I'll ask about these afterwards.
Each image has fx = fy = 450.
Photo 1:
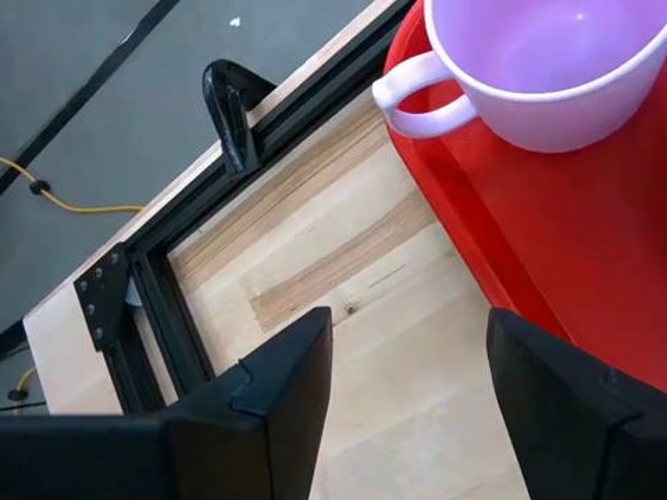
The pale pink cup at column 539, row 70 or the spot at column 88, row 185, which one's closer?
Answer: Should be the pale pink cup at column 539, row 70.
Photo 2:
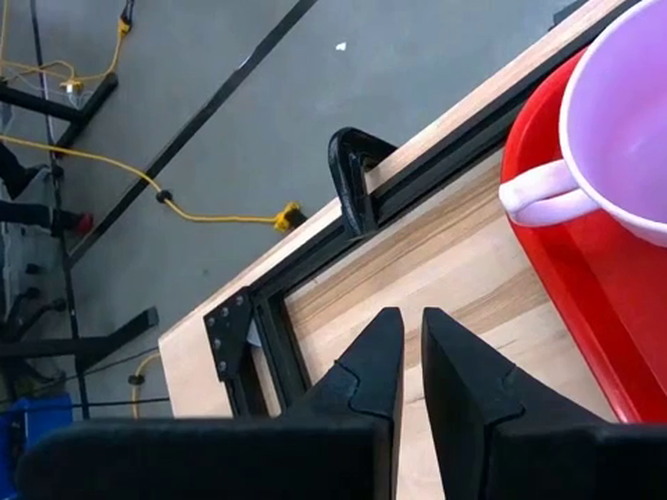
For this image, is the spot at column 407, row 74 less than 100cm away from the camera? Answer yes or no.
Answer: No
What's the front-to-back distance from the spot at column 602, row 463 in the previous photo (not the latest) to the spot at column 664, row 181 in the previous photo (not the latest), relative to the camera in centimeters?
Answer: The spot at column 664, row 181 in the previous photo (not the latest) sits 13.8cm further back.
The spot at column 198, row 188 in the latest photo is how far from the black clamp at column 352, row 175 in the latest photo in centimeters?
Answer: Close to 183.8cm.
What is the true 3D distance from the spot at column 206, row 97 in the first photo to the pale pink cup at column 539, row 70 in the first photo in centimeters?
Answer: Somewhere around 19.5cm.
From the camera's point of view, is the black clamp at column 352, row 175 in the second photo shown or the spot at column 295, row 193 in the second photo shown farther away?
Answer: The spot at column 295, row 193 in the second photo shown is further away.
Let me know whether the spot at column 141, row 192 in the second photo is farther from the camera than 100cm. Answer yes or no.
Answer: Yes
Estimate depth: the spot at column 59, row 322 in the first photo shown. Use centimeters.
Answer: 41.1cm or so.
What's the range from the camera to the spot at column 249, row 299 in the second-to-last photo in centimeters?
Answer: The camera is 31.6cm from the spot at column 249, row 299 in the second-to-last photo.
